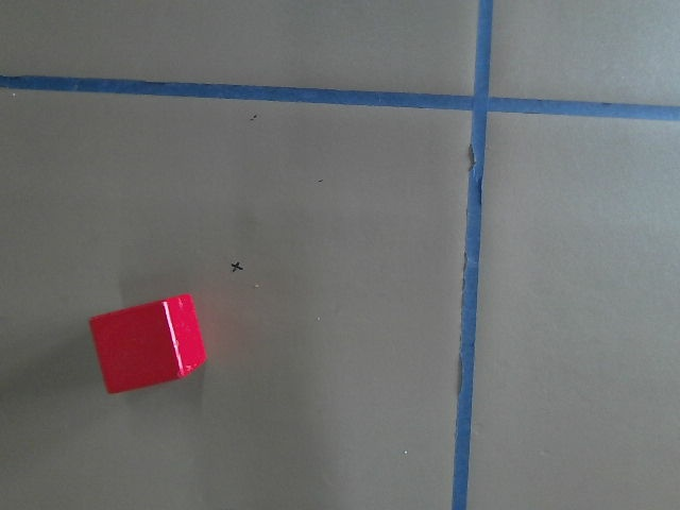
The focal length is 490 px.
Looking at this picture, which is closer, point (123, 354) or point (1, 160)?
point (123, 354)

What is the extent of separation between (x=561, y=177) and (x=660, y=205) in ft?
0.23

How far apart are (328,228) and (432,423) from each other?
155 millimetres

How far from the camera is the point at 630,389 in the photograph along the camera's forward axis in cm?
34.2

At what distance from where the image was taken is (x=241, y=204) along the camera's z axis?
34.5 cm

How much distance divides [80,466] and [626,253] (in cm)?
41.3

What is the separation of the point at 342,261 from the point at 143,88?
0.18 m

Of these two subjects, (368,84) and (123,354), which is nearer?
(123,354)

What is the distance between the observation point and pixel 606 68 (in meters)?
0.34

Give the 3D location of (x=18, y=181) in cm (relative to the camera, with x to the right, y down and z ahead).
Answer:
(-22.9, -5.1, 34.7)

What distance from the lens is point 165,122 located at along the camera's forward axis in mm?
346

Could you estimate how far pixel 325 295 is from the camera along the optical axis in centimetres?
34.5

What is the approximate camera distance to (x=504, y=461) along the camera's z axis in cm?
34.4

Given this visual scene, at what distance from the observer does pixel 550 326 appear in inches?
13.50

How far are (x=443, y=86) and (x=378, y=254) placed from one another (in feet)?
0.41

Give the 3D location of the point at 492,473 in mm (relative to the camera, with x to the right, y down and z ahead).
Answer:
(106, 154, 344)

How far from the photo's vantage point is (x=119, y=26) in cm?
34.6

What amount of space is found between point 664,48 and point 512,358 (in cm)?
24.2

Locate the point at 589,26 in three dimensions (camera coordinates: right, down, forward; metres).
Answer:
(0.173, -0.159, 0.342)

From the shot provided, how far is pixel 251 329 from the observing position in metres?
0.35
